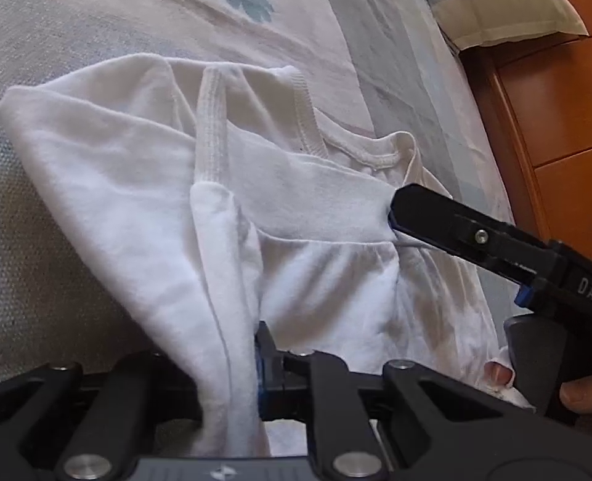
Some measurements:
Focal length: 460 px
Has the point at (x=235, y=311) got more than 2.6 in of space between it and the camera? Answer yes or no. Yes.
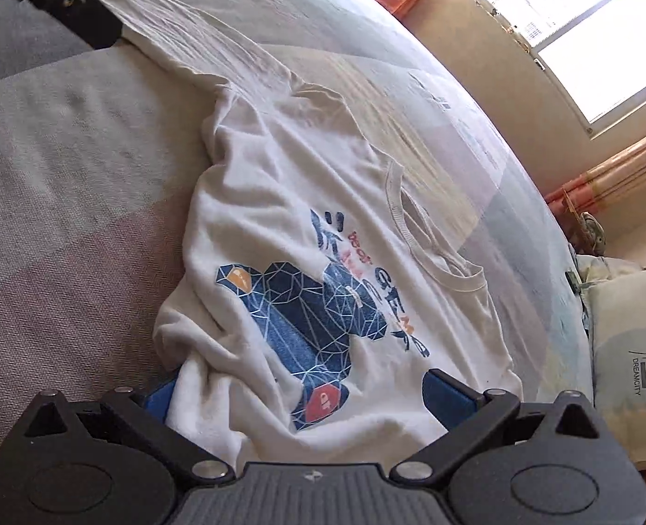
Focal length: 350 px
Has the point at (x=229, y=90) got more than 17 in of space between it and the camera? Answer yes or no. No.
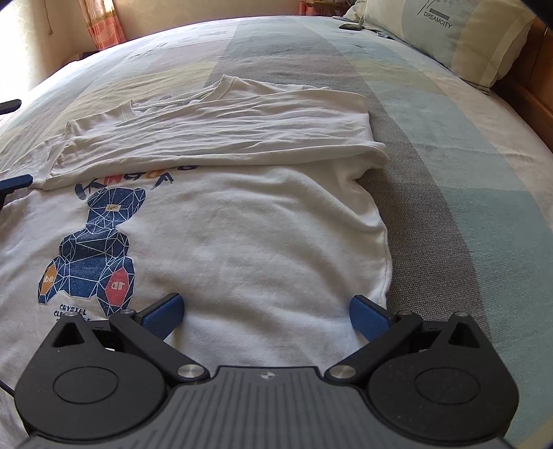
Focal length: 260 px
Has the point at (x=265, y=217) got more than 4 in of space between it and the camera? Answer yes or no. Yes.
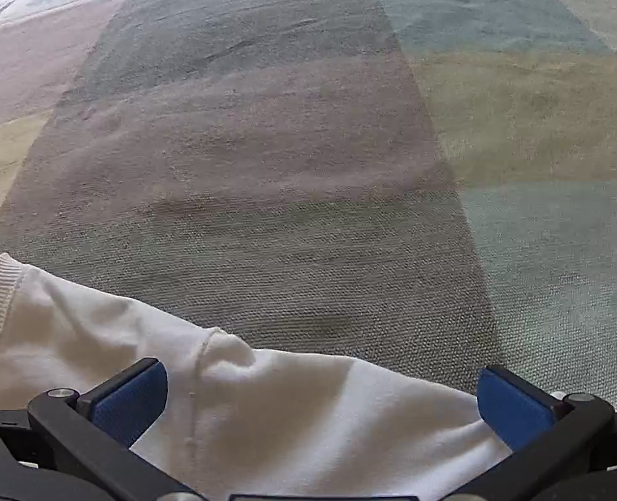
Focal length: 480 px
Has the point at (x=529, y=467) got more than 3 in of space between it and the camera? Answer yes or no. No.
